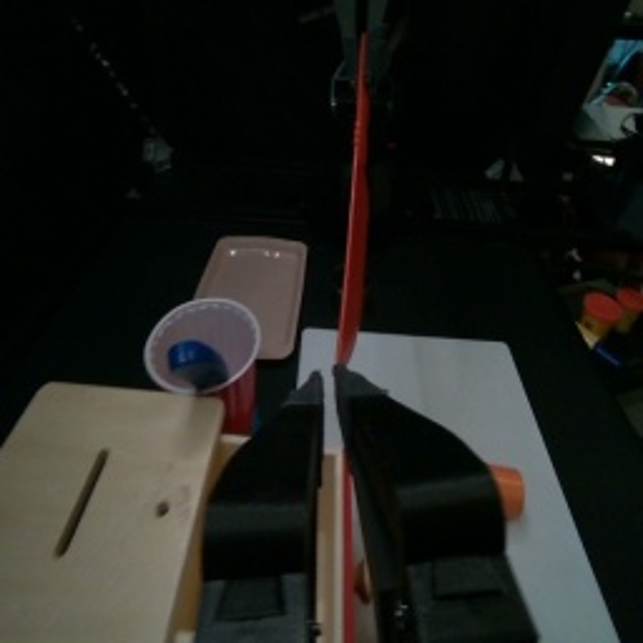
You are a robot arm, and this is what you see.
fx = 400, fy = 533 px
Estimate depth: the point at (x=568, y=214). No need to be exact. about 80cm
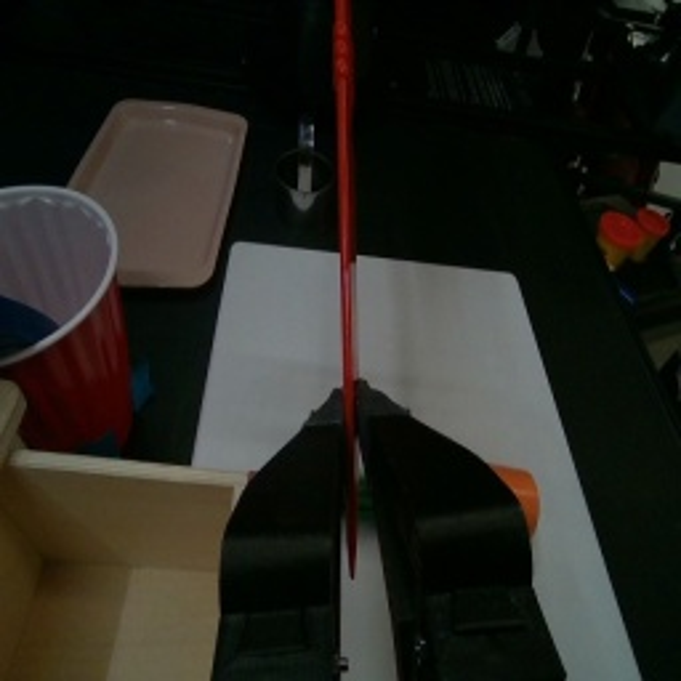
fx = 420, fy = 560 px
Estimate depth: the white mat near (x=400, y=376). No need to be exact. about 36cm
